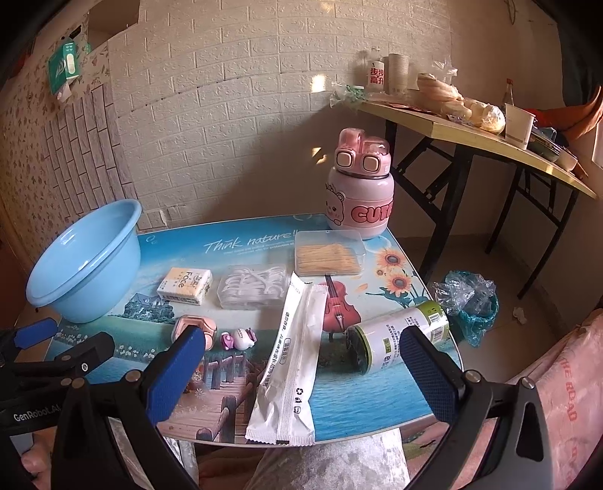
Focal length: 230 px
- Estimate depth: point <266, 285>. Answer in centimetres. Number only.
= 25.7
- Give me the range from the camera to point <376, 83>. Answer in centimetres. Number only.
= 59.1
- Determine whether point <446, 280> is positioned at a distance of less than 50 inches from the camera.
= Yes
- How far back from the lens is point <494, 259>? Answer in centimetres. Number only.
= 107.0
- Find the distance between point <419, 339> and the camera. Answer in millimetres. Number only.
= 90
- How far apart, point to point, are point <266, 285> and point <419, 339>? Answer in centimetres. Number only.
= 19.2
